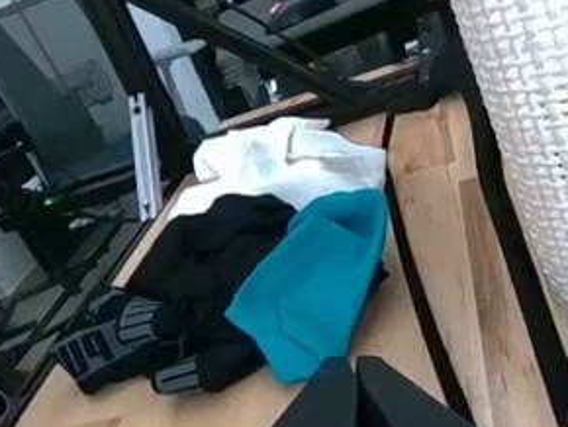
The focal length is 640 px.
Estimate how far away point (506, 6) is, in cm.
15.5
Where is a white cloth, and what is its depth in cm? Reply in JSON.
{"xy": [284, 159], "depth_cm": 55.7}
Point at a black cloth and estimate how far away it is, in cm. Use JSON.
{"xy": [173, 341], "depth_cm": 39.2}
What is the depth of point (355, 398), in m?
0.086
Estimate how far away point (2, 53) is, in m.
2.267
